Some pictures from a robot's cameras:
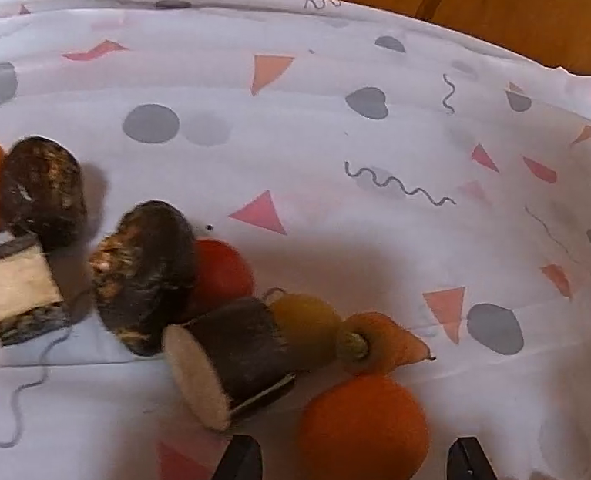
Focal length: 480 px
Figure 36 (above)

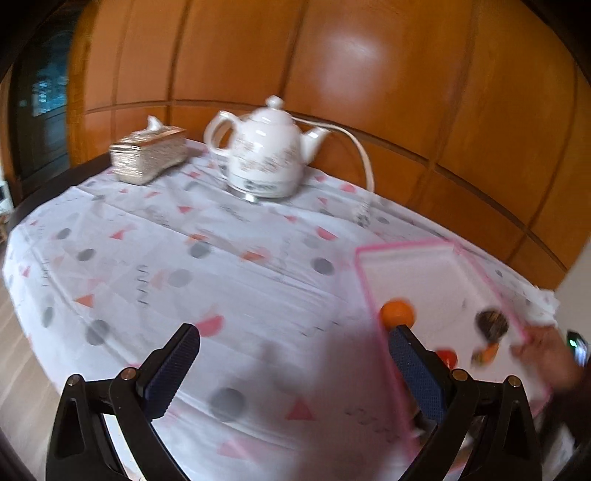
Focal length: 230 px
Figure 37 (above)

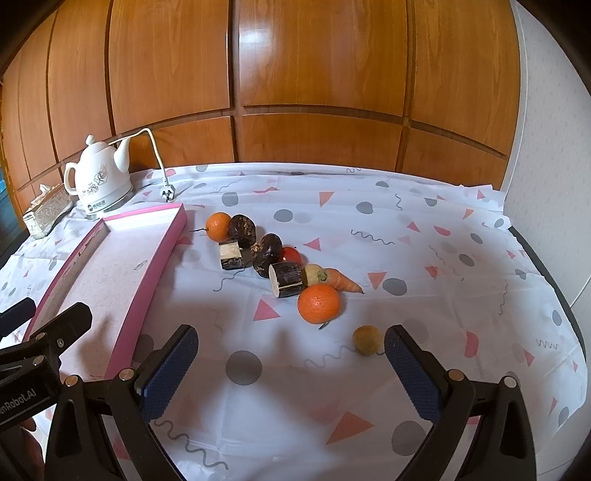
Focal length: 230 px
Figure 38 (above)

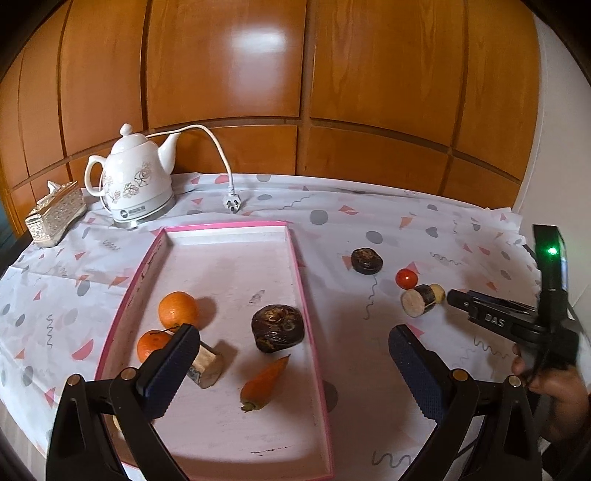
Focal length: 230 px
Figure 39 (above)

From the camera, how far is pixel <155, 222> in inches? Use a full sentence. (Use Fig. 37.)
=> The distance from the camera to pixel <155, 222> is 12.1 inches.
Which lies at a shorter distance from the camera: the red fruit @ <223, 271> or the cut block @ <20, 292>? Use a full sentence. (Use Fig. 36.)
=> For the red fruit @ <223, 271> versus the cut block @ <20, 292>, closer to the camera is the cut block.
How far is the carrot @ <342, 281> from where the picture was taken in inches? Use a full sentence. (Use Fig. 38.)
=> The camera sees the carrot @ <342, 281> at a depth of 8.7 inches.
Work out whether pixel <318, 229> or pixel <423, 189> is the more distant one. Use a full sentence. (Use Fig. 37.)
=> Of the two, pixel <318, 229> and pixel <423, 189>, the farther is pixel <423, 189>.
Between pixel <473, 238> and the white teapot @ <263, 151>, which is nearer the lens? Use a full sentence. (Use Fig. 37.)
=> Of the white teapot @ <263, 151> and pixel <473, 238>, nearest the camera position is the white teapot @ <263, 151>.
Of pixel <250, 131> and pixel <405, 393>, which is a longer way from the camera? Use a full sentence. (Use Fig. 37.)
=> Given pixel <250, 131> and pixel <405, 393>, the farther one from the lens is pixel <250, 131>.
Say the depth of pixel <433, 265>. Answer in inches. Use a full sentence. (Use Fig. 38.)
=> Measured from the camera, pixel <433, 265> is 10.7 inches away.
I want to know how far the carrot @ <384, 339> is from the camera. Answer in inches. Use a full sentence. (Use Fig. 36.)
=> The scene depth at the carrot @ <384, 339> is 5.6 inches.
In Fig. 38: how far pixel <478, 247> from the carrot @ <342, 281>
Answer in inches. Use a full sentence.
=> The real-world distance between pixel <478, 247> and the carrot @ <342, 281> is approximately 12.1 inches.
